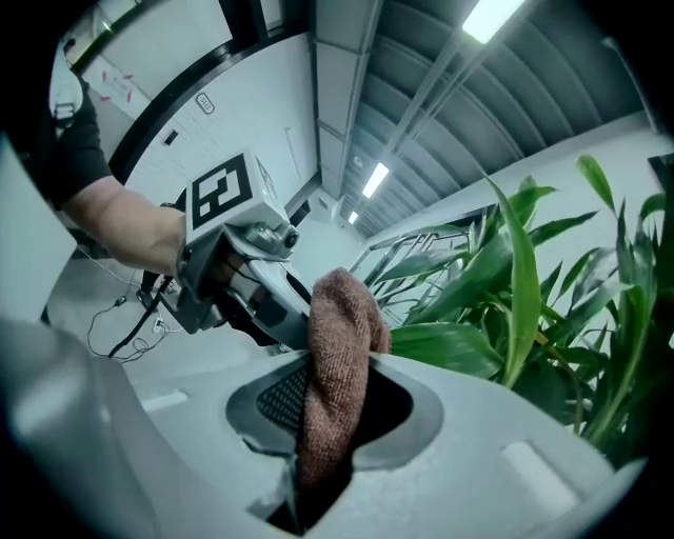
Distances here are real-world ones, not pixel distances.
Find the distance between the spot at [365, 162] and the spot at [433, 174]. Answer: 4.2 feet
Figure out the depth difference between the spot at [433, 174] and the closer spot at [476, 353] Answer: 5.8 feet
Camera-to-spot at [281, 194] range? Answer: 11.1 feet
